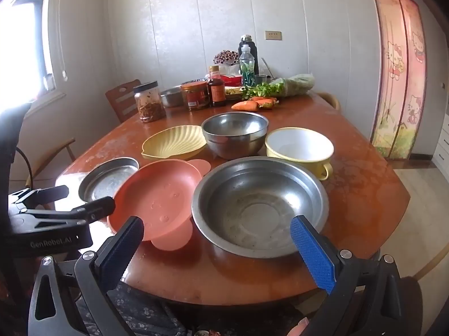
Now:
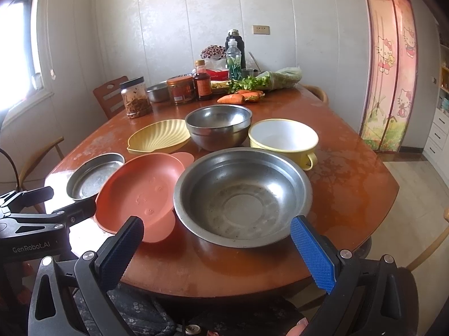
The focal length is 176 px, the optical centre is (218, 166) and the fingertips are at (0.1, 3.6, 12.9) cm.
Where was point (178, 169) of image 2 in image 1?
[195, 177]
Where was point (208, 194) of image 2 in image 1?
[226, 202]
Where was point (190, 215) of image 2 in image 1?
[208, 223]
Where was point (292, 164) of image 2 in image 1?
[308, 173]
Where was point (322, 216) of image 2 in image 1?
[337, 226]
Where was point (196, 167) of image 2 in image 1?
[214, 175]
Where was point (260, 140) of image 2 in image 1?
[277, 149]
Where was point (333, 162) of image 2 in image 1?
[348, 171]
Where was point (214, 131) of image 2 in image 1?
[231, 139]
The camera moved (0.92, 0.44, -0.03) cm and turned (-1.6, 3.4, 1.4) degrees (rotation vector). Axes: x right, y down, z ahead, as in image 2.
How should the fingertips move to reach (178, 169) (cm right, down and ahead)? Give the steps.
Same point in image 1: (195, 177)
Lens distortion: small
Without the rotation = (195, 177) rotated by (1.6, -3.4, -1.4) degrees = (185, 173)
Shift in x = 185 - 178 = 7 px, too small to triangulate
Depth ~ 25.3 cm
Right of the camera = (x - centre x) * depth / focal length = (178 - 218) * 25.3 / 176 = -5.8 cm
Down from the camera = (y - centre y) * depth / focal length = (169 - 166) * 25.3 / 176 = 0.4 cm
From the fingertips = (right, down, depth) - fingertips = (-5.8, 0.4, 25.3) - (0.1, 3.6, 12.9) = (-5.9, -3.2, 12.4) cm
Between the fingers? no
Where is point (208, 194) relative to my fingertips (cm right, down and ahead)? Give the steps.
Same point in image 1: (226, 202)
Lens distortion: small
Without the rotation = (226, 202) rotated by (1.6, -3.4, -1.4) degrees = (216, 197)
Shift in x = 216 - 208 = 8 px, too small to triangulate
Depth ~ 21.7 cm
Right of the camera = (x - centre x) * depth / focal length = (208 - 218) * 21.7 / 176 = -1.2 cm
Down from the camera = (y - centre y) * depth / focal length = (194 - 166) * 21.7 / 176 = 3.5 cm
From the fingertips = (right, down, depth) - fingertips = (-1.2, 3.5, 21.7) - (0.1, 3.6, 12.9) = (-1.3, -0.1, 8.8) cm
Between the fingers? no
